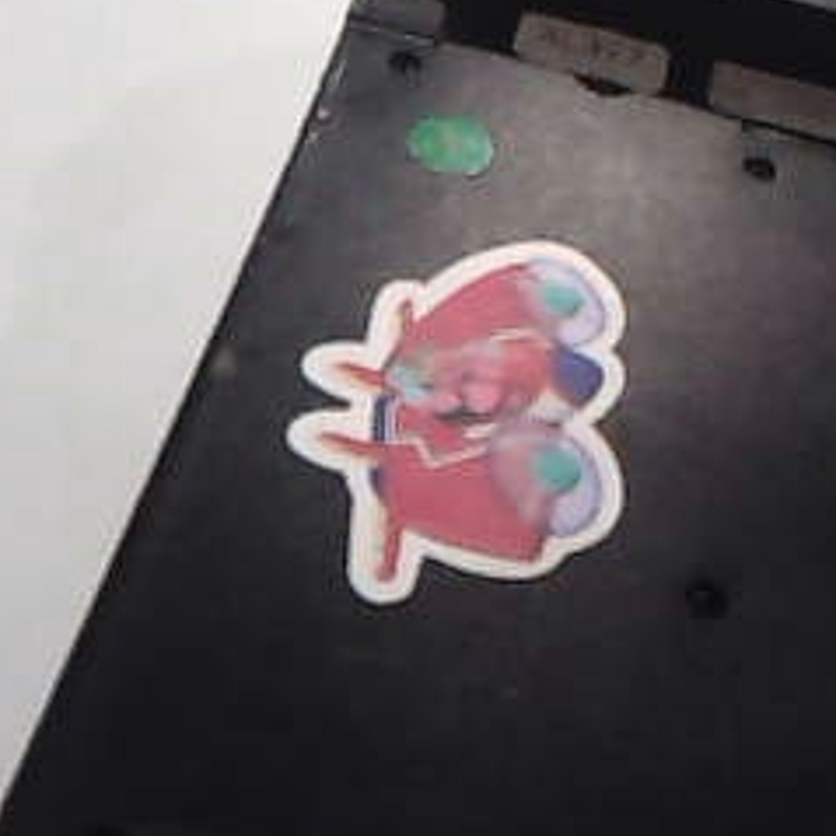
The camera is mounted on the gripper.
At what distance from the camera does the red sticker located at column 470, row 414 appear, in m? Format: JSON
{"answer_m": 0.160}
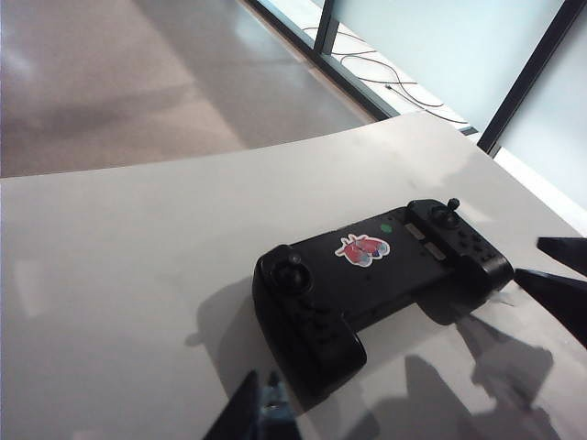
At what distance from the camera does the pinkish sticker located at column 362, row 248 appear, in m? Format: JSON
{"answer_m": 0.347}
